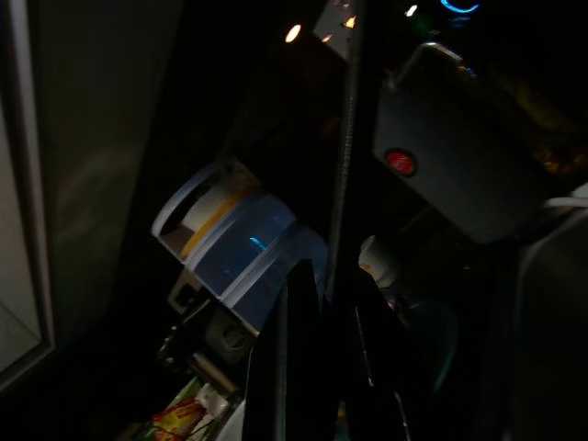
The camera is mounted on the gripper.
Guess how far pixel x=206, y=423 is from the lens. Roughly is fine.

99 centimetres

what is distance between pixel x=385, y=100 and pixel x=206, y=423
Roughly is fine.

96 centimetres

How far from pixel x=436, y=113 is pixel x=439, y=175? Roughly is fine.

7 centimetres

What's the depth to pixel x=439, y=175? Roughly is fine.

46 centimetres

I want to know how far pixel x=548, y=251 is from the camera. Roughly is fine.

44 centimetres

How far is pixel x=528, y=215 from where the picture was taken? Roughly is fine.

45 centimetres

